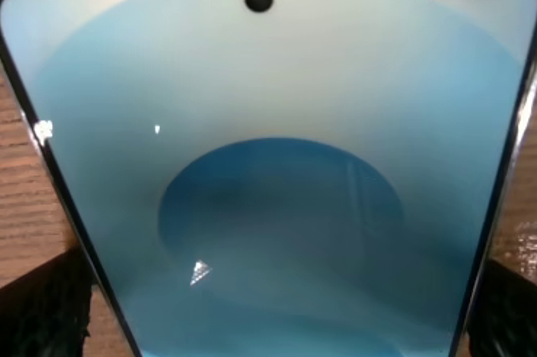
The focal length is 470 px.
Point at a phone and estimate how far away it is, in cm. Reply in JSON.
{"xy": [275, 92], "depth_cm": 6.4}
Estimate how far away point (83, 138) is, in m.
0.07
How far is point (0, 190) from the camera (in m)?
0.09
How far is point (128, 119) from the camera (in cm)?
6.7
